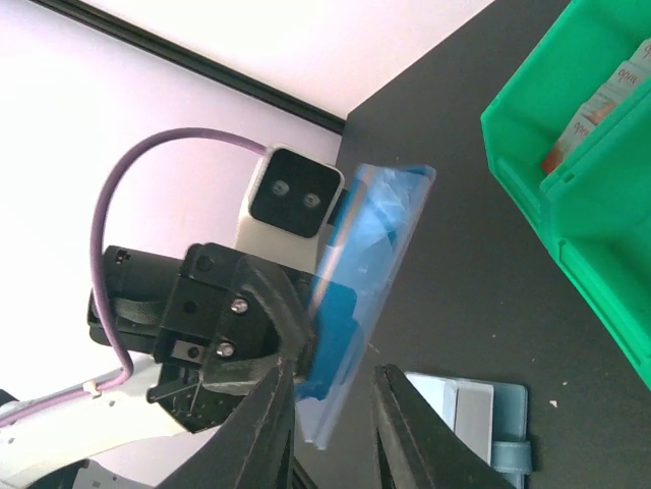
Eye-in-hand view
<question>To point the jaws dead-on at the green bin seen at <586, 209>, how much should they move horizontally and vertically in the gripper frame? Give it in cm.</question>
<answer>right 17.3, then down 2.2</answer>
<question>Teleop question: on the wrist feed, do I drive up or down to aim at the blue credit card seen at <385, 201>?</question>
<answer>up</answer>
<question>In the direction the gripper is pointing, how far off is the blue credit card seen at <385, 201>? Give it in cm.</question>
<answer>4.3</answer>
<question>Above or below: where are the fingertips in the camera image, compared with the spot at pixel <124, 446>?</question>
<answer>above</answer>
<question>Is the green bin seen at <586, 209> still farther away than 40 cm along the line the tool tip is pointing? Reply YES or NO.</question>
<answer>NO</answer>
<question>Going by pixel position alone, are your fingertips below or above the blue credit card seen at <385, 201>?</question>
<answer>below</answer>
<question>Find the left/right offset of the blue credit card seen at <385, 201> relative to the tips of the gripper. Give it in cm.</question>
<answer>right 1.6</answer>
